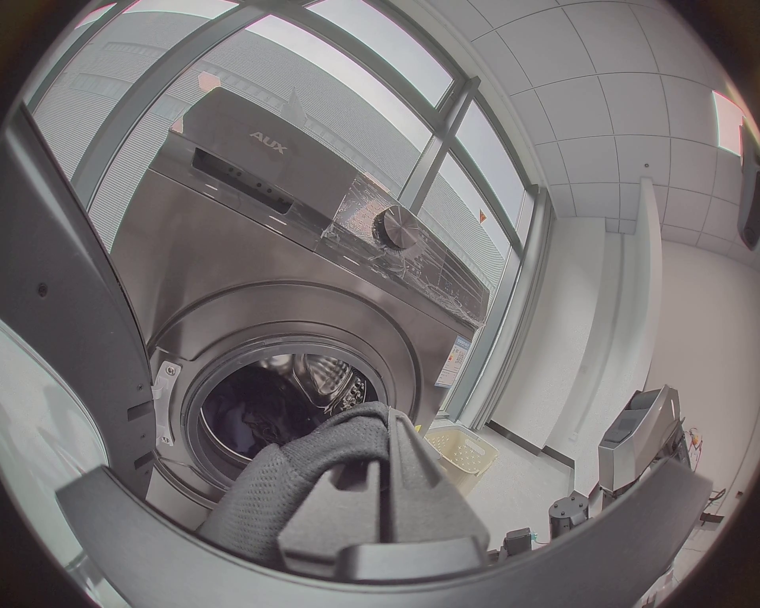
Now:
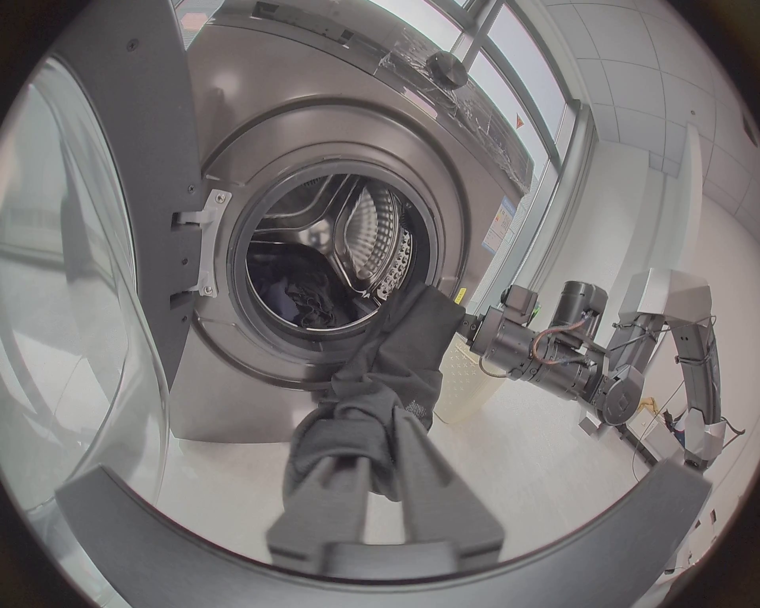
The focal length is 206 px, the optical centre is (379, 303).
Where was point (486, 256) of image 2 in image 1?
[442, 392]
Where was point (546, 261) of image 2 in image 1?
[515, 344]
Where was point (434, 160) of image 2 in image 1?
[382, 324]
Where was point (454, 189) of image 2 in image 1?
[402, 346]
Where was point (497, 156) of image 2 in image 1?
[449, 304]
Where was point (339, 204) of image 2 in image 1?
hidden
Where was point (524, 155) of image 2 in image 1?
[478, 289]
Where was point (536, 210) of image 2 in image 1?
[501, 297]
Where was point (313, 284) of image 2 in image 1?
[270, 413]
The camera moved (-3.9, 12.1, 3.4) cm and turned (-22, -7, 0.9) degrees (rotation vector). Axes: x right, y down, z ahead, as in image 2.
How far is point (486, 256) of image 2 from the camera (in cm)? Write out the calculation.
Same point in image 1: (442, 392)
Lens distortion: too large to triangulate
Depth by eye: about 39.3 cm
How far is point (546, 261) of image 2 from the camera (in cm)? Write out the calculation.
Same point in image 1: (515, 344)
Lens distortion: too large to triangulate
Depth by eye: about 169.6 cm
